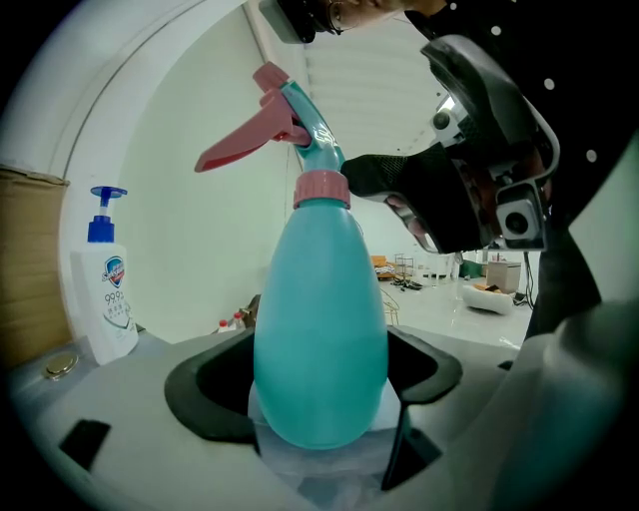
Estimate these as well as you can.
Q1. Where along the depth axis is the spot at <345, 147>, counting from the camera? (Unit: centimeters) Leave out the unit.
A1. 251

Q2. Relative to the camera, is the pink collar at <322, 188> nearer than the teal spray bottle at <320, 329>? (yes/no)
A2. No

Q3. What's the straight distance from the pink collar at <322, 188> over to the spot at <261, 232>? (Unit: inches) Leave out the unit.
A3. 47

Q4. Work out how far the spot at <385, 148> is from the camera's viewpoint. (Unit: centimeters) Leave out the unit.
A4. 240

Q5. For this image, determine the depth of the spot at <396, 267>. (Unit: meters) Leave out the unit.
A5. 4.19

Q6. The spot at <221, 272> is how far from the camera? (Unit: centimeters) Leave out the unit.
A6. 69

